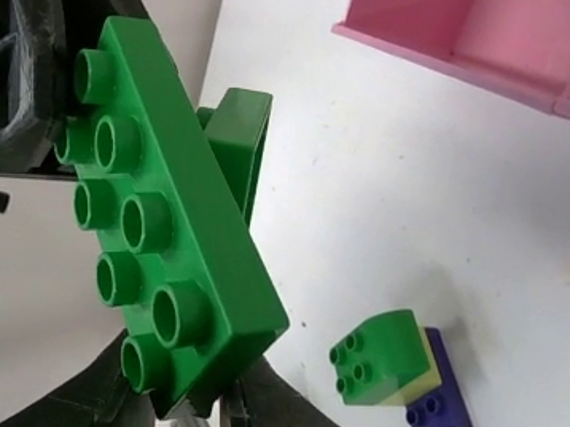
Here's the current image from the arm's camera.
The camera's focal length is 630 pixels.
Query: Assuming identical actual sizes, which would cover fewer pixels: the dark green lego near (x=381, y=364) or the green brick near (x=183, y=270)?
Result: the dark green lego
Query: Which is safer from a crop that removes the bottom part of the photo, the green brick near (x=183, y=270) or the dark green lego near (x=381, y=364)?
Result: the green brick
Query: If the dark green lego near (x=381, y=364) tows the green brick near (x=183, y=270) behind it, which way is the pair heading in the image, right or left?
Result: right
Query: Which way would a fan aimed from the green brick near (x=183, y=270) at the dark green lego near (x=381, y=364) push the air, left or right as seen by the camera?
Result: right
